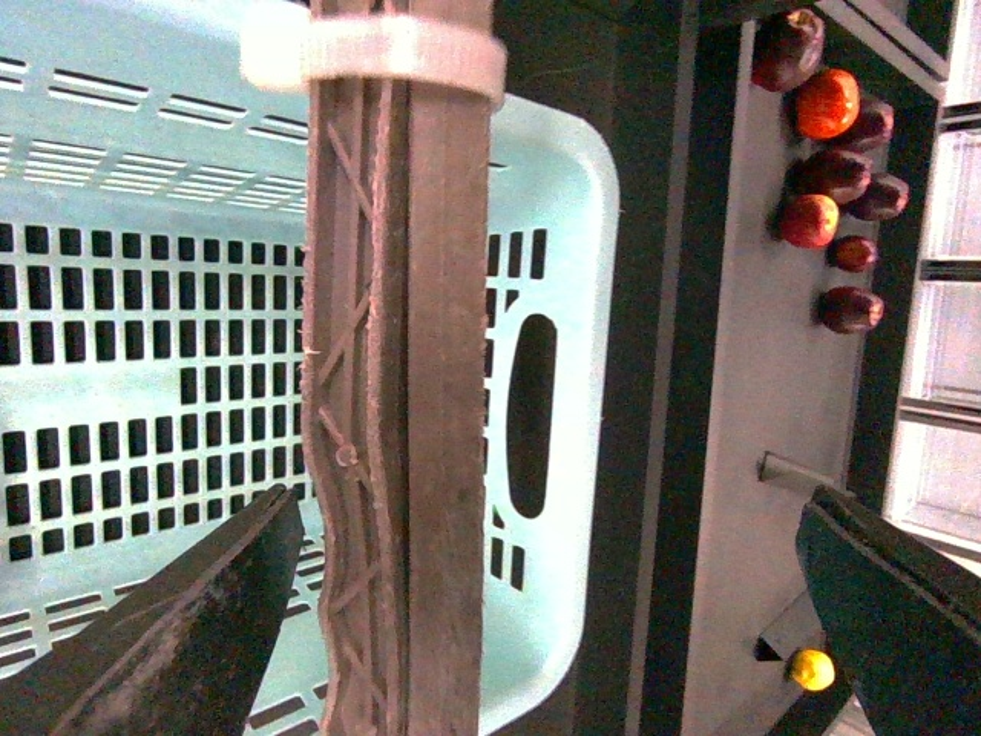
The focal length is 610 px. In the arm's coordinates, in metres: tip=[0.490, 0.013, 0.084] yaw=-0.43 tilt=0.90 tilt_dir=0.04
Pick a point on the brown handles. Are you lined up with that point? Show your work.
Brown handles: pixel (400, 399)
Spot straight below the gripper: (43, 340)
Offset right in the image: about -0.020 m, after correcting for the viewing angle (in raw pixels, the point is right of the landing spot)
Offset up in the image: about 0.019 m, after correcting for the viewing angle (in raw pixels, the point is below the landing spot)
Image right, in the arm's axes = (cos(yaw), sin(yaw)) = (cos(-0.43), sin(-0.43)) = (0.909, -0.417)
Image up, in the arm's axes = (-sin(yaw), cos(yaw)) = (0.417, 0.909)
Move = offset right * image right + offset up * image up = -0.020 * (0.909, -0.417) + 0.019 * (0.417, 0.909) = (-0.010, 0.026) m
New position = tip + move = (0.490, 0.013) + (-0.010, 0.026) = (0.480, 0.039) m
Distance to move = sqrt((-0.010)^2 + 0.026^2) = 0.028 m
Lined up (within 0.02 m)? 0.028 >= 0.02, so no
